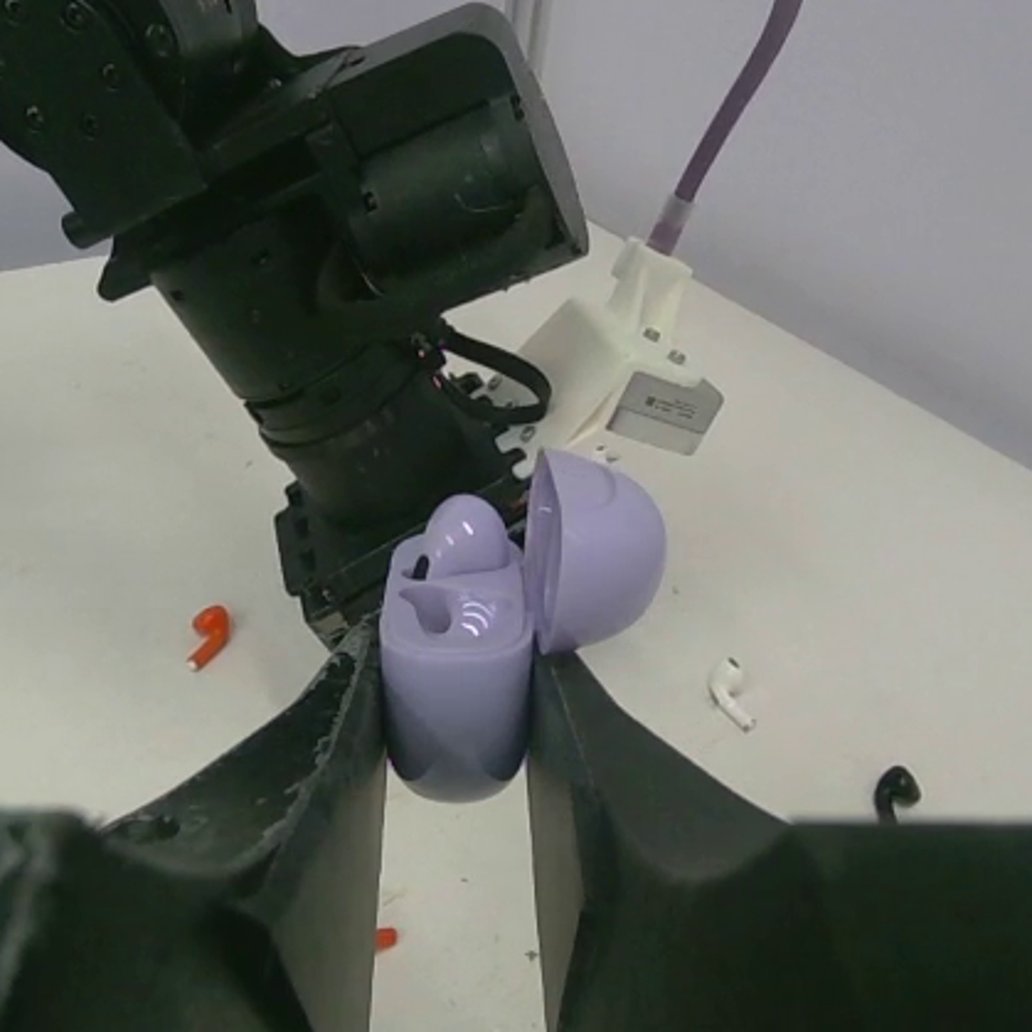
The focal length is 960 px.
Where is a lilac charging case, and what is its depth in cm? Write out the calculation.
Location: (469, 604)
Edges: (390, 744), (610, 469)
Size in the image = √((610 - 390)² + (744 - 469)²) = 352 px
Physical size ≈ 4.7 cm
Depth = focal length · physical size / size in the image = 960 · 4.7 / 352 = 12.8 cm
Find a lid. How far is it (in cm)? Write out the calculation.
Location: (594, 528)
Edges: (591, 643), (600, 464)
Size in the image = √((600 - 591)² + (643 - 464)²) = 179 px
Physical size ≈ 2.4 cm
Depth = focal length · physical size / size in the image = 960 · 2.4 / 179 = 12.9 cm
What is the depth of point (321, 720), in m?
0.103
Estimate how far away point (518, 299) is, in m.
0.718
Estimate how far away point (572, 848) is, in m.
0.085
